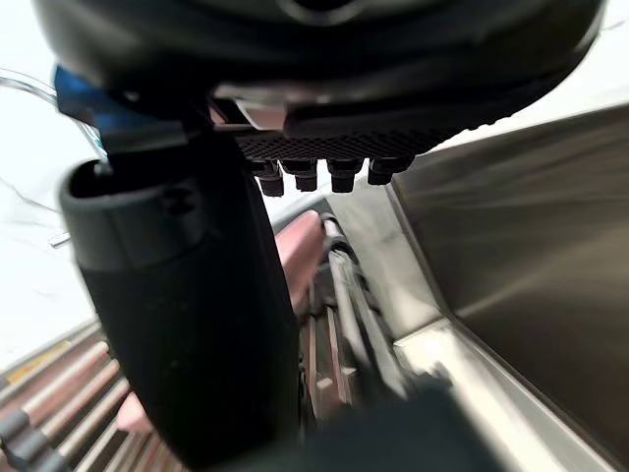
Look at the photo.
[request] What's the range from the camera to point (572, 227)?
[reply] approximately 199 millimeters
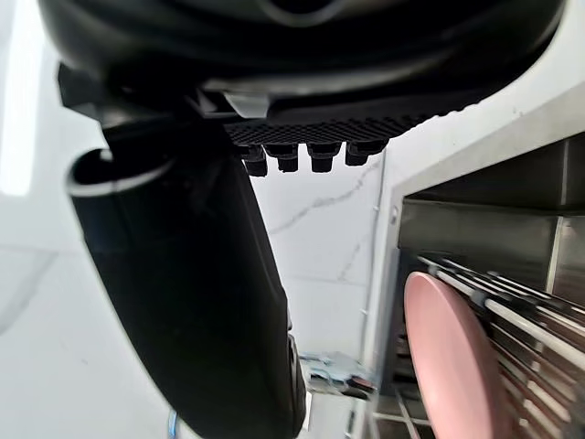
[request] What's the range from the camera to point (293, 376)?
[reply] approximately 83 millimeters
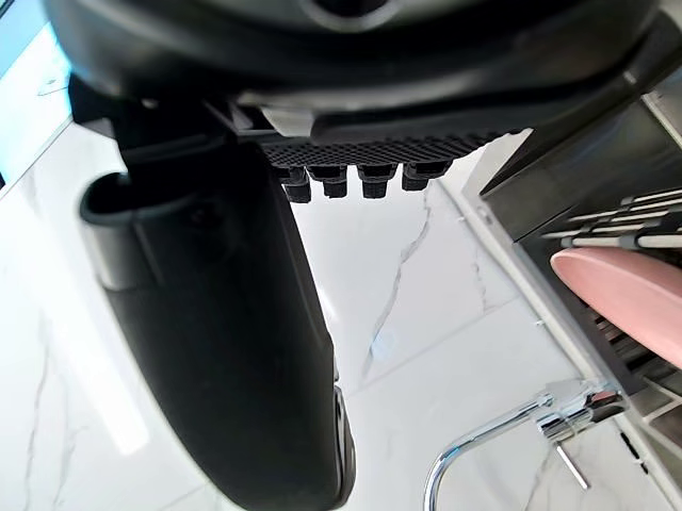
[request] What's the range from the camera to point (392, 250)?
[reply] approximately 571 millimeters
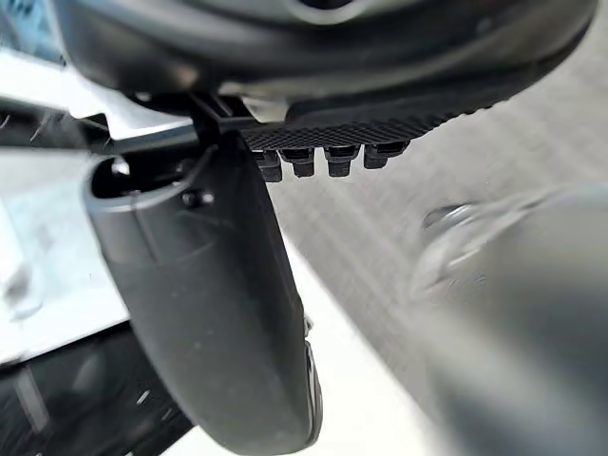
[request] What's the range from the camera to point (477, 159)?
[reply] approximately 496 millimeters
